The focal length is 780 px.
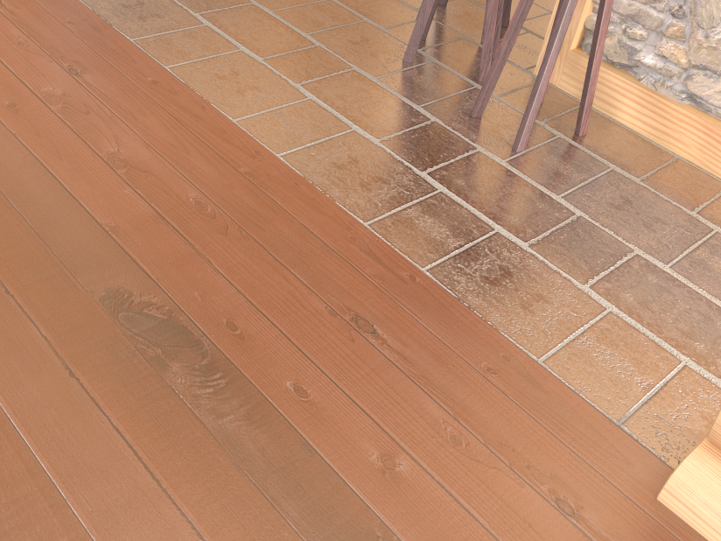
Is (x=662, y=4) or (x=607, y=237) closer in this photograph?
(x=607, y=237)

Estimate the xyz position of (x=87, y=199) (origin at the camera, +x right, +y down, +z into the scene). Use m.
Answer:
(-0.95, -0.25, 2.73)

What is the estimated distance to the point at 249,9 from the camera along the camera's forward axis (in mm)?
4100

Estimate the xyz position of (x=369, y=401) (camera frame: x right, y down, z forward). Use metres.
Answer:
(0.03, 0.37, 2.23)

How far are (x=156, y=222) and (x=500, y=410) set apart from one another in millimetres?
1315

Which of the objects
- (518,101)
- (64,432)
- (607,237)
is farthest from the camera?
(518,101)

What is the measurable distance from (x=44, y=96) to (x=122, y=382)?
157 centimetres

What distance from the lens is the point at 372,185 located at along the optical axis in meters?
3.04

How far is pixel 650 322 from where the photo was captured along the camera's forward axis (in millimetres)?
2653

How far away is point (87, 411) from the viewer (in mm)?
2072

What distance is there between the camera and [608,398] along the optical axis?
2360 millimetres

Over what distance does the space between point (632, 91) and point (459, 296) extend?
168 cm

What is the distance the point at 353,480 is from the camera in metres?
2.02

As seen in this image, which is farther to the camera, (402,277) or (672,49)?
(672,49)

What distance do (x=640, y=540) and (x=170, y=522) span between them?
1.18m

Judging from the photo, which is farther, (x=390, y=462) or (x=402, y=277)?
(x=402, y=277)

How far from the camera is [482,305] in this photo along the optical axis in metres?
2.60

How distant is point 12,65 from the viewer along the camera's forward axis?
10.9ft

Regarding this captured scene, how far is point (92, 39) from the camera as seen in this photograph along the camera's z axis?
360 cm

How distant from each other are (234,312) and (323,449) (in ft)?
1.84

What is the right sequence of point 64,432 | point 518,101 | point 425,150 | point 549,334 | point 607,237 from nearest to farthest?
point 64,432 < point 549,334 < point 607,237 < point 425,150 < point 518,101

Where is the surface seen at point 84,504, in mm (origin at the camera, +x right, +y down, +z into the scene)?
(-653, 554, 1876)

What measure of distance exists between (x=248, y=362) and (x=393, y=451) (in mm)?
498
